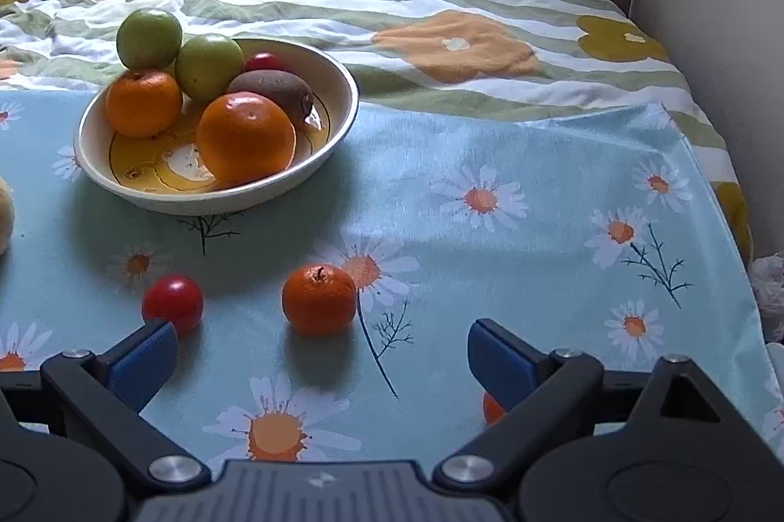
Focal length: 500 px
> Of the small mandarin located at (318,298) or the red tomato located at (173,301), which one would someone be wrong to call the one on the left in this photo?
The small mandarin.
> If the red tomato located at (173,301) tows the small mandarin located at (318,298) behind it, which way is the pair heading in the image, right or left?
Left.
